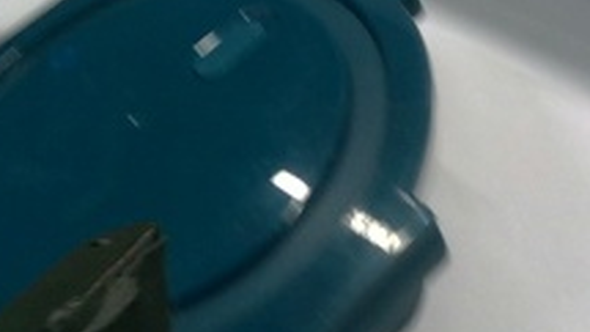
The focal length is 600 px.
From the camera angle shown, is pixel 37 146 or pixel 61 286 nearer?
pixel 61 286

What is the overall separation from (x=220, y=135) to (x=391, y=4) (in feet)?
0.189

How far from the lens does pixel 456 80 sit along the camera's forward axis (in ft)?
0.751

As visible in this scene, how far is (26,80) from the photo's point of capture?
0.190m

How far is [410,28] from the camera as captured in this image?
0.505ft

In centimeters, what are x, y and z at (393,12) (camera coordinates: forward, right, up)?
(15.9, 2.6, 4.0)

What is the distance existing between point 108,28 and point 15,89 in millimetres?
33

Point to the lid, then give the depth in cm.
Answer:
(155, 146), 15.4 cm

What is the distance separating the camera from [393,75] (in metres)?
0.145

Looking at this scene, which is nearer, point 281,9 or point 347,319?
point 347,319

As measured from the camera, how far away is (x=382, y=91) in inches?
5.66

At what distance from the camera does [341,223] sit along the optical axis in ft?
0.417

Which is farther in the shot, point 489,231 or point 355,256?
point 489,231

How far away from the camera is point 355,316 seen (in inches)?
4.62

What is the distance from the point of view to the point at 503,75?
0.224 m

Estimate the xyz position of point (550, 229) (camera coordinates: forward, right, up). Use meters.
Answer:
(0.181, 0.081, -0.020)

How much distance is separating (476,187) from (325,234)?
0.091 m

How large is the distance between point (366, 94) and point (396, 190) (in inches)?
1.18
